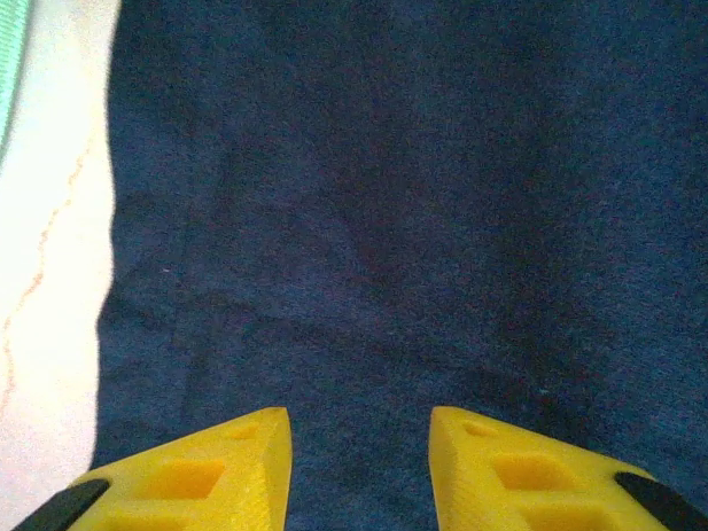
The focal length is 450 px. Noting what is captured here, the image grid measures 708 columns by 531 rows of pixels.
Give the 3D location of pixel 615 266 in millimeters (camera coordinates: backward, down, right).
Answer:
(-86, 0, 50)

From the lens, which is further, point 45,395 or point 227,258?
point 45,395

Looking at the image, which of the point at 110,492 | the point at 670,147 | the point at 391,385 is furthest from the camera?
the point at 391,385

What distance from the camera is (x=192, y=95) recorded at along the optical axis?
11.0 centimetres

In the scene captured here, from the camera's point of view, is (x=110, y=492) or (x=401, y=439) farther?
(x=401, y=439)

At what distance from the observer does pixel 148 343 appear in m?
0.124

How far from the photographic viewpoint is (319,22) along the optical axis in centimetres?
9.9

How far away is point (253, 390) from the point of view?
114 mm

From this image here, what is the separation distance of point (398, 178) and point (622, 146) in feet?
0.139

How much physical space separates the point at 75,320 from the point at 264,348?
6.7 centimetres

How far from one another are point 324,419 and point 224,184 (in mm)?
62

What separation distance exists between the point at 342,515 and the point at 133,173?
0.341 feet

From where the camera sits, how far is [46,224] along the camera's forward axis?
135 millimetres

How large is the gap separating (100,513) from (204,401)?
0.064m

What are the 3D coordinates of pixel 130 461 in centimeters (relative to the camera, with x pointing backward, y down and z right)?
(-6.9, 3.0, -3.5)

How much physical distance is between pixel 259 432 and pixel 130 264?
0.233ft

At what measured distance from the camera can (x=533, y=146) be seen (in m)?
0.087

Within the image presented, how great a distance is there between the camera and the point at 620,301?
0.284 feet

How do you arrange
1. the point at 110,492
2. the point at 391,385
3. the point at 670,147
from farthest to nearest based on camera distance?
the point at 391,385
the point at 670,147
the point at 110,492

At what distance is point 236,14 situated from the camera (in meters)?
0.106

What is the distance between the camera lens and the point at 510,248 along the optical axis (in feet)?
0.298

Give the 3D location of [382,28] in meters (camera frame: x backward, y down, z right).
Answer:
(-0.094, -0.050, 0.006)
